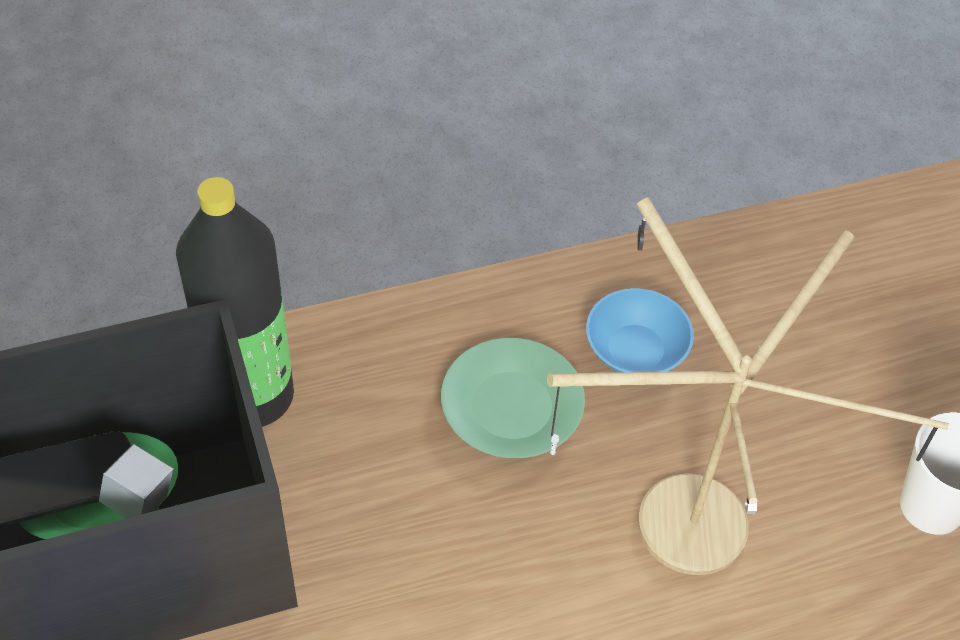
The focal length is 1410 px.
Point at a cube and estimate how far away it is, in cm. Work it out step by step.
Location: (135, 483)
Edges: (118, 512), (153, 456)
Apparent size = sqrt((153 - 118)^2 + (512 - 456)^2) = 66 px
Actual size: about 5.4 cm
Depth = focal length * actual size / apparent size = 1410 * 5.4 / 66 = 115.4 cm
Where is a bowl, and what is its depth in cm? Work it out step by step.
Location: (639, 331)
Edges: (586, 330), (692, 330)
Apparent size = 692 - 586 = 106 px
Actual size: about 11.1 cm
Depth = focal length * actual size / apparent size = 1410 * 11.1 / 106 = 147.7 cm
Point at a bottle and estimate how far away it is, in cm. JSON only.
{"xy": [248, 285], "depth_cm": 124.0}
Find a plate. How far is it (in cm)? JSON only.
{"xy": [510, 398], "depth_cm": 144.6}
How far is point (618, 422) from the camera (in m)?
1.438
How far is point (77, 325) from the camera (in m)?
2.276
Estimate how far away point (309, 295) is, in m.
2.328
